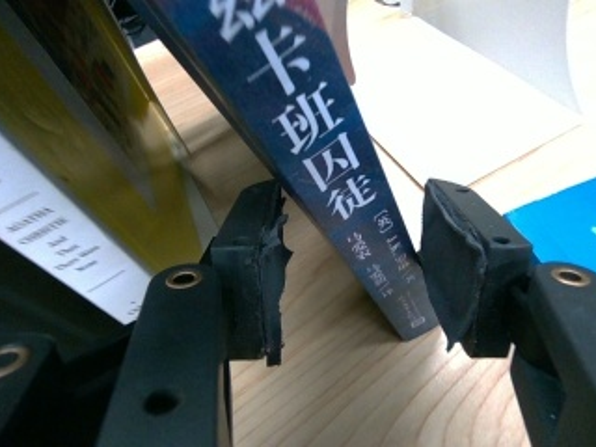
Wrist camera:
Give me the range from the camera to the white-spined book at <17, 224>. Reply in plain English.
The white-spined book at <17, 224> sits about 3.0 in away.
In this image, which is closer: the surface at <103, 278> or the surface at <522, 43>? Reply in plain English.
The surface at <103, 278> is in front.
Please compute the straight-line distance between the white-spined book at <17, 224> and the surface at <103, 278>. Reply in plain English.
It's about 0.9 in.
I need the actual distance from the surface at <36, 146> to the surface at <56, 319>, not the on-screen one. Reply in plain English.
Close to 1.8 in.
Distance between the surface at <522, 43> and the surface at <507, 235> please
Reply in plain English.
Just about 6.3 in.
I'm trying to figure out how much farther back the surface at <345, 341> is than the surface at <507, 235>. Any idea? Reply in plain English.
Around 2.7 in, I think.
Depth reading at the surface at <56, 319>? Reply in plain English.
Approximately 4.0 in.
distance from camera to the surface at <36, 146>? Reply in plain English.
3.0 in, roughly.
